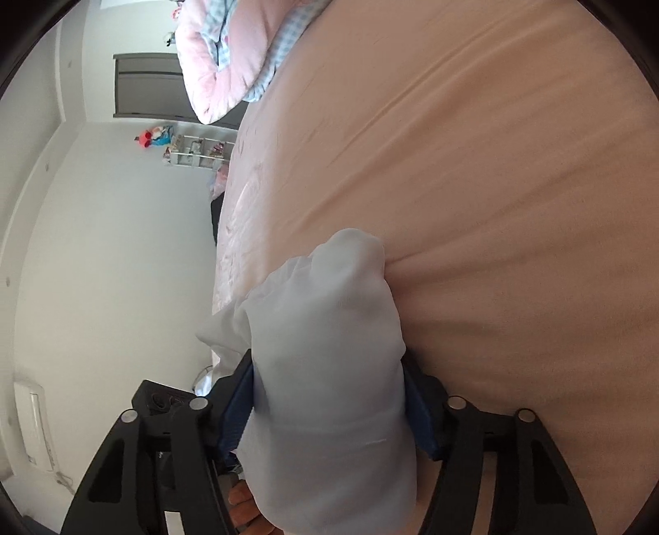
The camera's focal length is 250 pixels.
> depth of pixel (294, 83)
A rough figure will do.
About 0.31 m from the camera.
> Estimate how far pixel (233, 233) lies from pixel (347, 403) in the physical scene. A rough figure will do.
The distance is about 0.56 m.
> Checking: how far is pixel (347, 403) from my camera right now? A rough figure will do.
Maybe 0.09 m.
